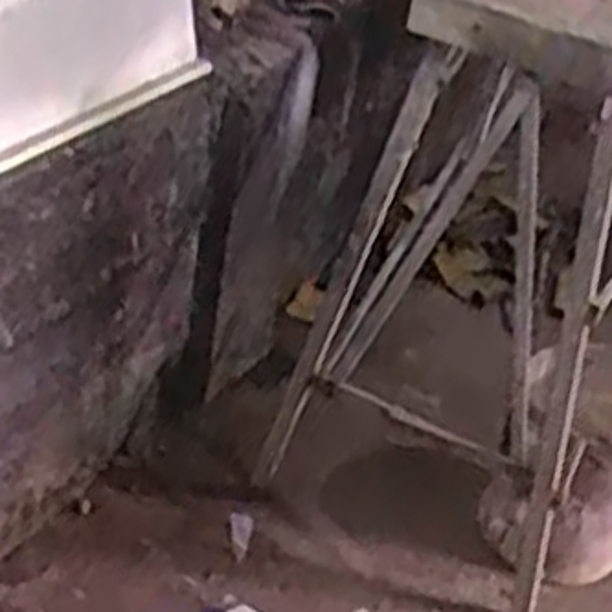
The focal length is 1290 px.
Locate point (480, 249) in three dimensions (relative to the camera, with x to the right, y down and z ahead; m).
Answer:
(0.377, -0.120, 2.869)

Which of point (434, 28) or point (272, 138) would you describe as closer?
point (434, 28)

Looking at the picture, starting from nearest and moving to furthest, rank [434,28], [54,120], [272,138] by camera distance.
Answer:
[434,28] → [54,120] → [272,138]

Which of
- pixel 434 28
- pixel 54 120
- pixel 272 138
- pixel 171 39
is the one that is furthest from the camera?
pixel 272 138

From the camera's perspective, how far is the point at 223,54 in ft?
6.564

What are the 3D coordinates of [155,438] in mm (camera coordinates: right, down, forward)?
(-257, 225, 2181)

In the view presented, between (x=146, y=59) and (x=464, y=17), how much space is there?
492 mm

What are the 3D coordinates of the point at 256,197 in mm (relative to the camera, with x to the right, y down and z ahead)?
(-82, -175, 2142)

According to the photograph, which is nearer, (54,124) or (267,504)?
(54,124)

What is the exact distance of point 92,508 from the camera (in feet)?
6.704

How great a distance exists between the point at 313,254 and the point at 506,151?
598 millimetres

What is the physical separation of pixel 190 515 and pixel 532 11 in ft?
3.327

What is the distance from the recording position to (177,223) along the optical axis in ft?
6.677

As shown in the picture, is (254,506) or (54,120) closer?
(54,120)

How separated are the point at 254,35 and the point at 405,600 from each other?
36.03 inches

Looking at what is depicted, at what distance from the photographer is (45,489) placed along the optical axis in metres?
1.978

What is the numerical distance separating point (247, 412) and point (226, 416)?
0.036 metres

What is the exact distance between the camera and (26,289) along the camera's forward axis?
173.4cm

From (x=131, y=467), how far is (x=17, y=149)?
2.372ft

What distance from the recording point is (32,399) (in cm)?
183.1

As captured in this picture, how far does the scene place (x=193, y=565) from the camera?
2015 millimetres

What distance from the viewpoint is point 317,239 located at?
8.168 feet

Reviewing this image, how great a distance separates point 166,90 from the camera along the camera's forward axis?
1.856 metres
